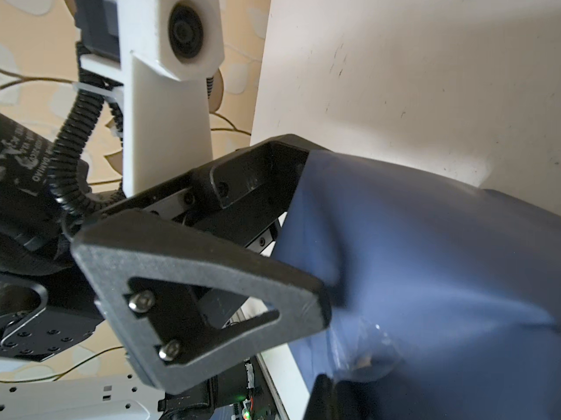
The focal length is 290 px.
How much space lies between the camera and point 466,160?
0.186 meters

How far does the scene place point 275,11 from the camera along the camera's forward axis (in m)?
0.574

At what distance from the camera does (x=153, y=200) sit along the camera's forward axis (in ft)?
0.491

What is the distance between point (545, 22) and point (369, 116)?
0.154 meters

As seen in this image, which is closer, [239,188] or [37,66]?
[239,188]

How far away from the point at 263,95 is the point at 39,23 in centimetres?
36.1

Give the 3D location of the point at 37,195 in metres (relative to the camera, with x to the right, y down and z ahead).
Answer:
(-0.116, -0.006, 0.169)

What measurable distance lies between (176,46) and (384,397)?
14.0 centimetres

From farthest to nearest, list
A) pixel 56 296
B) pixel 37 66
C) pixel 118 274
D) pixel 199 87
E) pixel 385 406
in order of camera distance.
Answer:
pixel 37 66 > pixel 56 296 > pixel 199 87 > pixel 118 274 > pixel 385 406

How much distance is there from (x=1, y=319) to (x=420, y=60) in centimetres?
33.0

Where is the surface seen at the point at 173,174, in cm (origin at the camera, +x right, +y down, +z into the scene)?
(-5.1, -1.6, 15.9)

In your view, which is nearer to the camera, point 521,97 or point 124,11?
point 124,11

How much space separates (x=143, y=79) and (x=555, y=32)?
0.695ft

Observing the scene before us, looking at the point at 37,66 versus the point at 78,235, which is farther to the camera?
the point at 37,66

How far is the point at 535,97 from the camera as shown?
0.148 metres

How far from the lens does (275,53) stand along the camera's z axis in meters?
0.552

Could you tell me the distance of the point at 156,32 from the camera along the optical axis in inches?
4.61

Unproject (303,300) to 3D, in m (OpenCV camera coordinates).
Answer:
(0.008, 0.025, 0.086)

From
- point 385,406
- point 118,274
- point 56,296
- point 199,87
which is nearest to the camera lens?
point 385,406

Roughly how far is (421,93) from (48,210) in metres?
0.256

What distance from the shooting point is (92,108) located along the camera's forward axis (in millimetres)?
155

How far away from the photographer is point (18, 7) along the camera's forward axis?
0.553m

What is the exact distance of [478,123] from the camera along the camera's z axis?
0.180m
